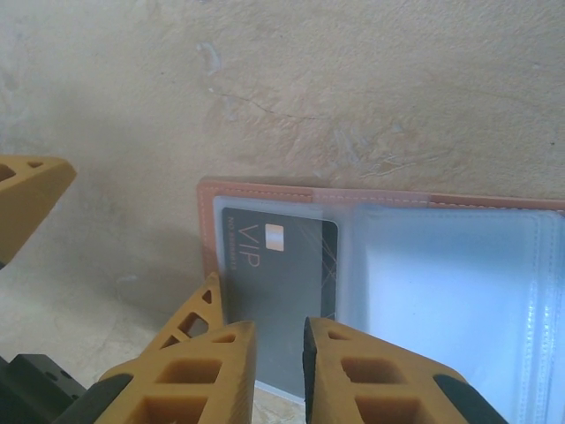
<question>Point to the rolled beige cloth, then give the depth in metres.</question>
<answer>rolled beige cloth not found</answer>
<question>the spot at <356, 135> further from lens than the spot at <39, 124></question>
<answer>no</answer>
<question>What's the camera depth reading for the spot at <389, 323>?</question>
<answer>0.134 metres</answer>
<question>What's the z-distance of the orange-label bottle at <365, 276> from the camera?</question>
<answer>orange-label bottle not found</answer>
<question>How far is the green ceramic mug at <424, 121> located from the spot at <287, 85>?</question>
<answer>not in this picture</answer>
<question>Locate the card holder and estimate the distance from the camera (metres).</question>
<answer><441, 291>, 0.123 metres</answer>
